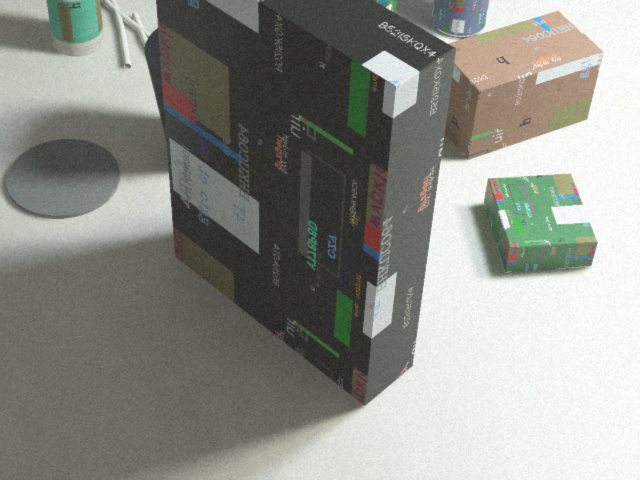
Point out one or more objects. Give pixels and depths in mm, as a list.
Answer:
- box [539,222]: 993 mm

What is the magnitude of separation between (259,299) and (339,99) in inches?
9.51

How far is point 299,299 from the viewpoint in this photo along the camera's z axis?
0.89m

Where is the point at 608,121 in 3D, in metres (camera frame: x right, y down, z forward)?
(0.260, -0.107, 1.128)

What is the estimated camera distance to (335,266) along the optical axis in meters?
0.83

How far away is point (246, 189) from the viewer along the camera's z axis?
860 mm

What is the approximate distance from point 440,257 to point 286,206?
0.21 metres

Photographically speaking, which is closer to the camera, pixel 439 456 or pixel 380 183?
pixel 380 183

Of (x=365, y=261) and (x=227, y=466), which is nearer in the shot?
(x=365, y=261)

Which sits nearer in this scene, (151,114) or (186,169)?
(186,169)

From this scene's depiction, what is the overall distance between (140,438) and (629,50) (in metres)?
0.62

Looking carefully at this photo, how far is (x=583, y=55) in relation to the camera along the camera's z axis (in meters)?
1.07

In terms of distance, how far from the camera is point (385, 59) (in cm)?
70.5

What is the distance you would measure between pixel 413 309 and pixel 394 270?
0.07 metres

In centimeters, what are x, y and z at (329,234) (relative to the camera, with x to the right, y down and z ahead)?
(0.6, -0.4, 81.4)

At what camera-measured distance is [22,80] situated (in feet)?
3.74

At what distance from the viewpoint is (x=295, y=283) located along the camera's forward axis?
87.8cm

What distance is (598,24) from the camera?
1230mm
